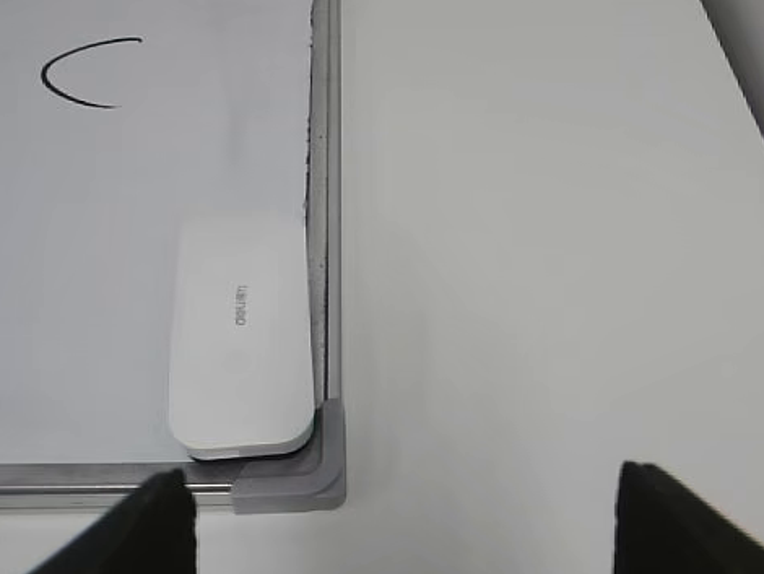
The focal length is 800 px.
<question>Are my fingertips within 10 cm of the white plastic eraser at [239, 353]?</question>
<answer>No.</answer>
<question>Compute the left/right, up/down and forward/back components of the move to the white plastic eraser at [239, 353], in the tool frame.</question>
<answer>Left 6.9 cm, down 7.3 cm, forward 22.7 cm.</answer>
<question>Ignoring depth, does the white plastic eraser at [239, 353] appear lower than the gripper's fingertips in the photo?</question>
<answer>No.</answer>
